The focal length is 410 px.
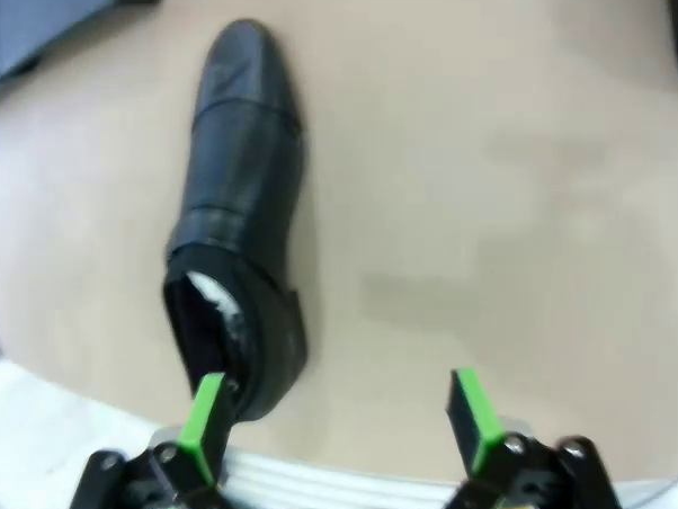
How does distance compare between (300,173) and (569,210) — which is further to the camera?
(300,173)

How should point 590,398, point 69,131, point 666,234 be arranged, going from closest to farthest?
point 666,234 < point 590,398 < point 69,131

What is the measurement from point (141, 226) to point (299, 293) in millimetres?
166

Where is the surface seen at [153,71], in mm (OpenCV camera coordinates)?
(-162, -162, 309)

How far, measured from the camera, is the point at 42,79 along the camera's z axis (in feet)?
1.194

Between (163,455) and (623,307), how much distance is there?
0.908 feet

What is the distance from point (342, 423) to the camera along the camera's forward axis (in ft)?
1.034

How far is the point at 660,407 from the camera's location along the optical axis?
227mm

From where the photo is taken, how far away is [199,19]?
28.5cm

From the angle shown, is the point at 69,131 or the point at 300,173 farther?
the point at 69,131

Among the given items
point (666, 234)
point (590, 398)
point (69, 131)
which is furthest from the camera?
point (69, 131)

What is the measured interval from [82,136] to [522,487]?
0.449 metres

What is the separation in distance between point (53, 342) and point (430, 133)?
51.6 cm

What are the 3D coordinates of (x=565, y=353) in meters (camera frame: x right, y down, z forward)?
(0.158, 0.067, 0.248)

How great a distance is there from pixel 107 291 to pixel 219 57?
268mm

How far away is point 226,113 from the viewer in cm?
24.1

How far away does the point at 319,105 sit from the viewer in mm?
271

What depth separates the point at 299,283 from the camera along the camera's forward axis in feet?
0.993

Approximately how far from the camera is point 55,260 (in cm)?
40.4

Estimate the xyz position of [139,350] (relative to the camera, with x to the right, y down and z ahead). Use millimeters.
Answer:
(-206, 98, 379)

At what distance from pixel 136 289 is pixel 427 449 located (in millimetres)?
301

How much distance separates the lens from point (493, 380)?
10.57 inches

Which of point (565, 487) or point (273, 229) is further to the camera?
point (273, 229)
